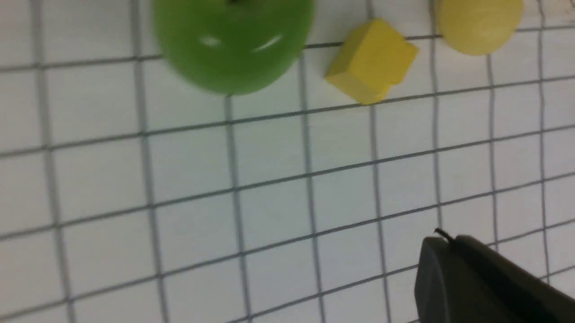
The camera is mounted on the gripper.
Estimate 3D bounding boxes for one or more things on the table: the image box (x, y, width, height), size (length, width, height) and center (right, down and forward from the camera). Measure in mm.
yellow block: [326, 19, 93, 86]; [41, 37, 33]; [48, -59, 250] mm

